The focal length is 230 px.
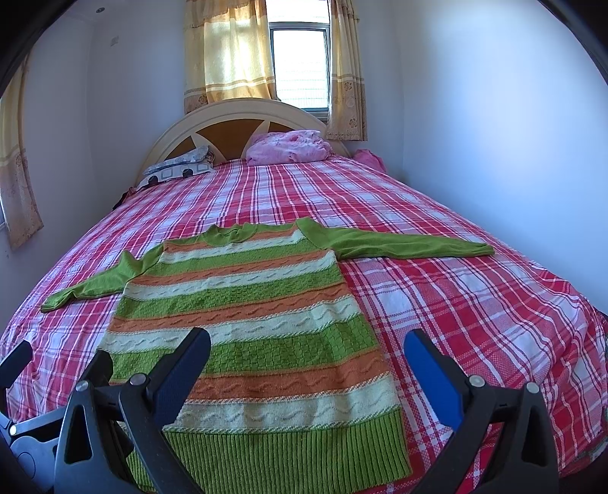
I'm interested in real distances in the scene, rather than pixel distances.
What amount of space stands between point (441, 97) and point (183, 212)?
1942 mm

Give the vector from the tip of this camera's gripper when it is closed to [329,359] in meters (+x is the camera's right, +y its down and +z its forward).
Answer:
(0.027, 0.078, 0.135)

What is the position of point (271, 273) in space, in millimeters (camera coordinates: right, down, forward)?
(-61, 18, 420)

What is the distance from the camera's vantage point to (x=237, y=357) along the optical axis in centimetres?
27.2

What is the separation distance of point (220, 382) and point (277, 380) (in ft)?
0.230

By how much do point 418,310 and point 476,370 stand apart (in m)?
0.130

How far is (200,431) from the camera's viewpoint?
0.183 meters

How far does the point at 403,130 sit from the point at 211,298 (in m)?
2.280

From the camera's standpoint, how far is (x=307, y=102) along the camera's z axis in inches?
64.92

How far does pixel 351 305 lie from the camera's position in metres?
0.326

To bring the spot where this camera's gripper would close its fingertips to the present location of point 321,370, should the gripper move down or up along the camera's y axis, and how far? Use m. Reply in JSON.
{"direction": "down", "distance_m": 0.087}

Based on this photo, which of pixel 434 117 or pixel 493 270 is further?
pixel 434 117

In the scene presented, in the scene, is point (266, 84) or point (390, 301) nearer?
point (390, 301)

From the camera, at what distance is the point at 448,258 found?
41.6 cm

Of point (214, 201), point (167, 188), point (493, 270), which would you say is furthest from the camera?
point (167, 188)

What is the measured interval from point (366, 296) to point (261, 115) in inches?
68.82

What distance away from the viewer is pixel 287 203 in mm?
759

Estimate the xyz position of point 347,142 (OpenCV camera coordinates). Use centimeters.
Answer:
(35.9, -104.6, 180.5)

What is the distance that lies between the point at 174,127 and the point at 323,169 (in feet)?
4.277

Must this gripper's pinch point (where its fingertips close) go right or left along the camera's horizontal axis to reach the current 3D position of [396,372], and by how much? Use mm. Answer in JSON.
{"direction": "right", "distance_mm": 106}

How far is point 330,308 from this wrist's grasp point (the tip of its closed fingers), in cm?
20.7

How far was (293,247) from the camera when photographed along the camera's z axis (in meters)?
0.486

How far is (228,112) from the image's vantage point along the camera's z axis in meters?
1.473

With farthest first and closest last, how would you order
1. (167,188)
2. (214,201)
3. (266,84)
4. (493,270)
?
(266,84) → (167,188) → (214,201) → (493,270)

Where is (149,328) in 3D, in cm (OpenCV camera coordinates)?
(-25.9, 10.7, 31.7)

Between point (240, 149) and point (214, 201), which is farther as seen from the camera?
point (240, 149)

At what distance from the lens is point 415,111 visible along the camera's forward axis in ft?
5.280
